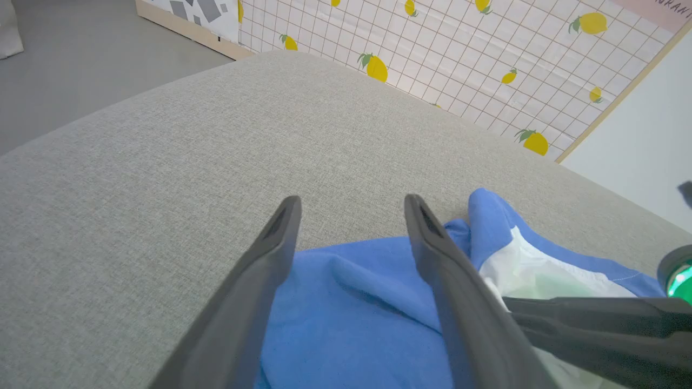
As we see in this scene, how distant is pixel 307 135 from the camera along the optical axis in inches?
10.22

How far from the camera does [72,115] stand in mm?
657

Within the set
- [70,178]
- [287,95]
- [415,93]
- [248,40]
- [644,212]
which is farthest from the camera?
[248,40]

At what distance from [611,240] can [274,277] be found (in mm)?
362

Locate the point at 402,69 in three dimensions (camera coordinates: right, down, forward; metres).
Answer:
(0.181, -0.378, 0.864)

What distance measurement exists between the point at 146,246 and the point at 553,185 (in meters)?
0.42

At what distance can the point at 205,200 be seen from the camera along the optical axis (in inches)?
7.25

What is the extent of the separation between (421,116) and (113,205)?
34.1 cm

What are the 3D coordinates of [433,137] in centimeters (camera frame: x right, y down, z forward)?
(10.5, -5.8, 32.3)

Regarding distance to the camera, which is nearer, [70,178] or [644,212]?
[70,178]

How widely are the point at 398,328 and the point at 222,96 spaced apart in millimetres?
273

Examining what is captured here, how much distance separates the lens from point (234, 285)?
67 mm

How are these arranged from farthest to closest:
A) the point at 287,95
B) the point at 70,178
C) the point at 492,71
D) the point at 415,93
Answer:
the point at 415,93 → the point at 492,71 → the point at 287,95 → the point at 70,178

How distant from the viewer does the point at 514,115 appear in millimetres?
825

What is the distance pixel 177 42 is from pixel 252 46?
0.35 meters

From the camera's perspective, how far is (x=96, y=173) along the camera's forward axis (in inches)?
7.13

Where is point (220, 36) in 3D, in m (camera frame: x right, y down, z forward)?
(-0.495, -0.579, 1.015)

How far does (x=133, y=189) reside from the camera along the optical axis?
17.8 centimetres

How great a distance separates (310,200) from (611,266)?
0.886 ft

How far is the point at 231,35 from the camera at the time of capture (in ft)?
3.28

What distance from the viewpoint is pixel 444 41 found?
77.8 centimetres

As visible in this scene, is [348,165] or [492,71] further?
[492,71]

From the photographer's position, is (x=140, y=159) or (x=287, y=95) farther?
(x=287, y=95)
